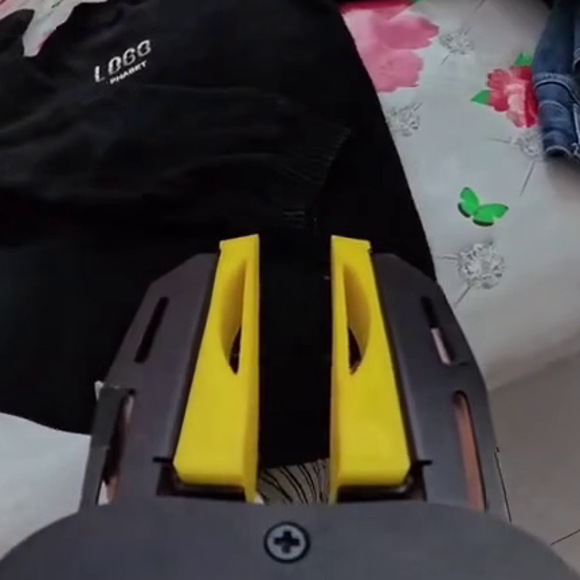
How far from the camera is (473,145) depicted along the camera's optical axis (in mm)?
295

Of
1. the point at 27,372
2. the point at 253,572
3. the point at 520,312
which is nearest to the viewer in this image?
the point at 253,572

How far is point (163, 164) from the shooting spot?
13.77 inches

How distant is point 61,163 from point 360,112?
35.0cm

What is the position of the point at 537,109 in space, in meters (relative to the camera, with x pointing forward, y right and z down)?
(0.287, 0.238, -0.164)

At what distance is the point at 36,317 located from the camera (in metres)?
0.346

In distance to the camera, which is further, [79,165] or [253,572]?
[79,165]

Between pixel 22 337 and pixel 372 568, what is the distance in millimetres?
421

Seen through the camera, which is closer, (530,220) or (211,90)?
(530,220)

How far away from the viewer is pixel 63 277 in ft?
1.150

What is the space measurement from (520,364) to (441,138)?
0.201m

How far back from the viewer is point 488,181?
284 millimetres

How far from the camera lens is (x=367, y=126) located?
0.316 meters

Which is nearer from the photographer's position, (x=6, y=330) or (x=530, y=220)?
(x=530, y=220)

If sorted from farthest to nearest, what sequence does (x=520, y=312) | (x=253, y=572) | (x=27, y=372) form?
(x=27, y=372) > (x=520, y=312) > (x=253, y=572)

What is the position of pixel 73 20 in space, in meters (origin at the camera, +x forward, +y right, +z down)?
(0.489, -0.385, -0.469)

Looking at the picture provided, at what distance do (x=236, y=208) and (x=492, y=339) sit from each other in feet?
0.765

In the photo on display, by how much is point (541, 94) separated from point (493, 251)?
0.516 feet

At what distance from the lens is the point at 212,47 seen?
383 mm

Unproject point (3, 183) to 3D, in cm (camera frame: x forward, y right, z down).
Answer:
(39.1, -37.3, -13.0)

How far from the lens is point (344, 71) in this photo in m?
0.332

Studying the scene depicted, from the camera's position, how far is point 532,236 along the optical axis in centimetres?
26.4

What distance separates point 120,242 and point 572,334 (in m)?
0.411
